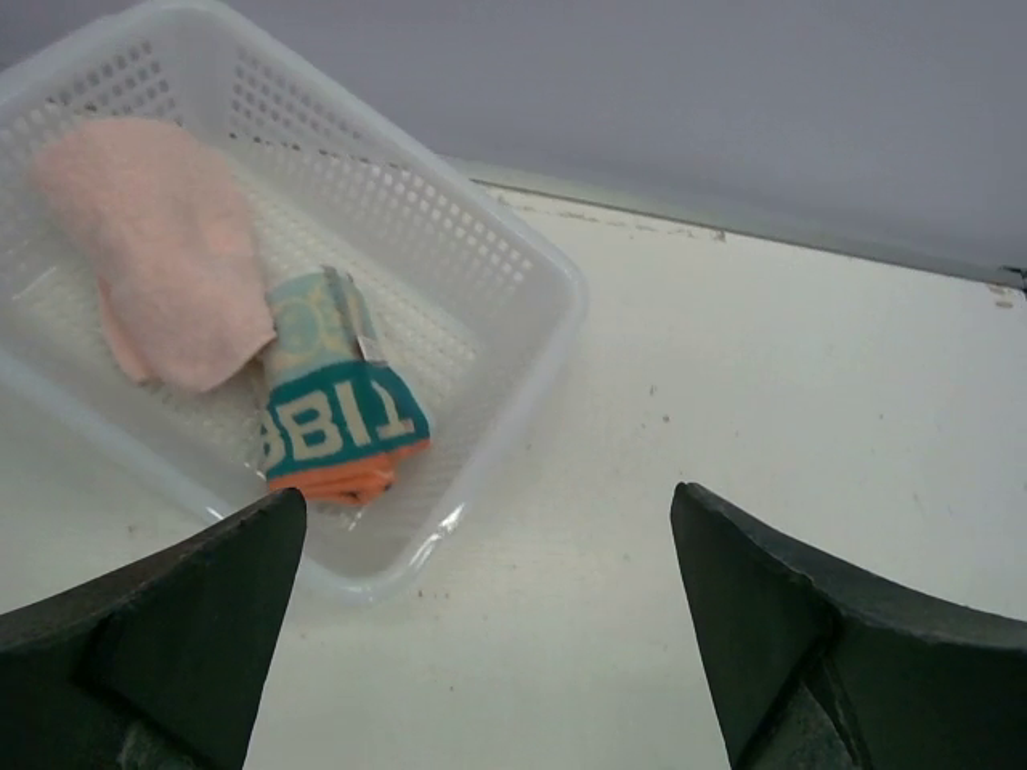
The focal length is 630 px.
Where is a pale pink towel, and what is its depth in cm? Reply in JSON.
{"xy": [148, 199], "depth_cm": 37.5}
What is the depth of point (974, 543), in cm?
60.0
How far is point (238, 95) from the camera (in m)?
0.45
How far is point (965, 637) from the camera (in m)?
0.06
